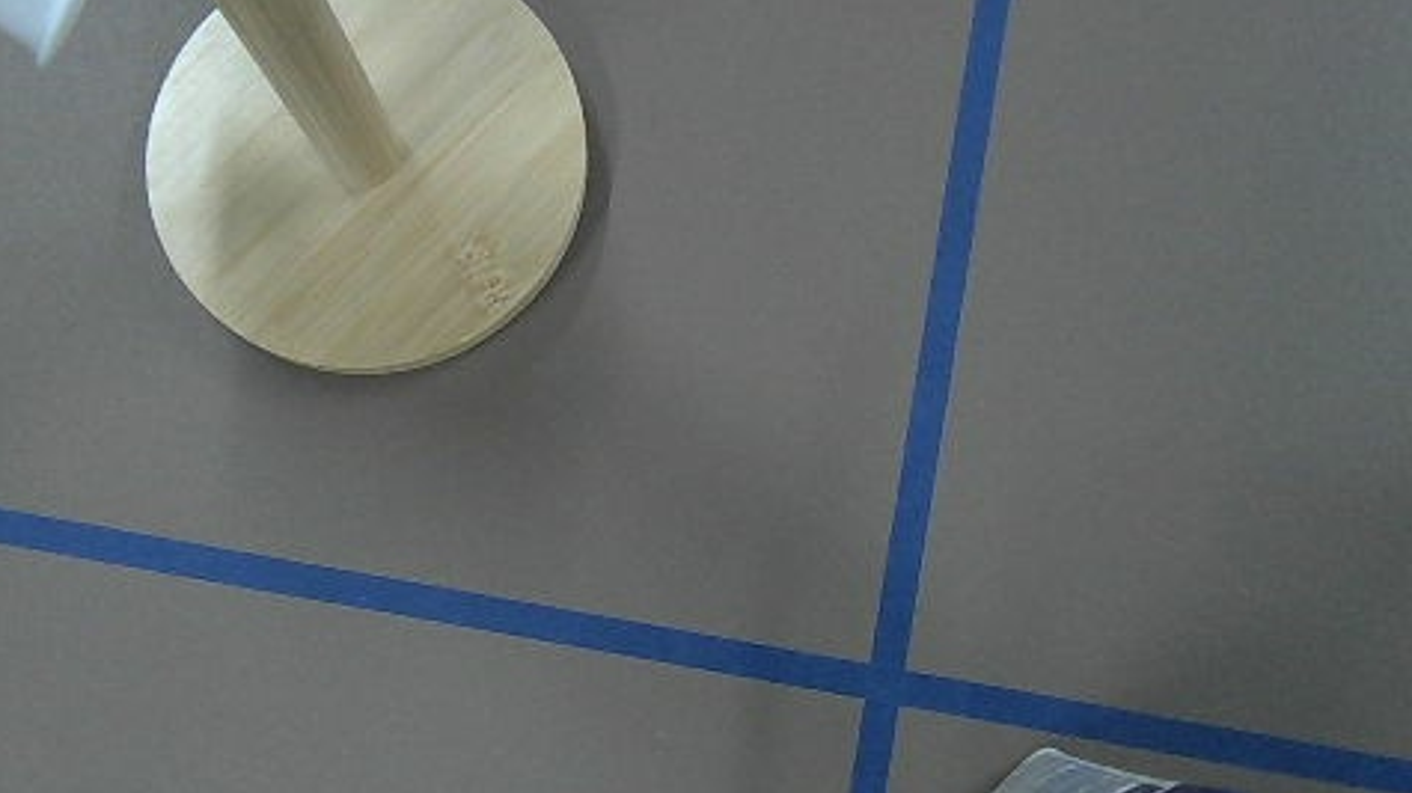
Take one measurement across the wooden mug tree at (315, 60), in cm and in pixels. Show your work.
Physical span: about 11.0 cm
Edges: (162, 89), (536, 19)
Span in the image = sqrt((536 - 162)^2 + (89 - 19)^2) = 380 px
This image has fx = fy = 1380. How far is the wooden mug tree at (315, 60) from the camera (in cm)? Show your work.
Distance = focal length * physical span / span in the image = 1380 * 11.0 / 380 = 39.9 cm
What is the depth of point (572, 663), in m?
0.39
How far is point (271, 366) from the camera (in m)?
0.40
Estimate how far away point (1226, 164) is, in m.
0.40
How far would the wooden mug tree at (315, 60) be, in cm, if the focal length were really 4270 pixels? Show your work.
Distance = focal length * physical span / span in the image = 4270 * 11.0 / 380 = 123.6 cm
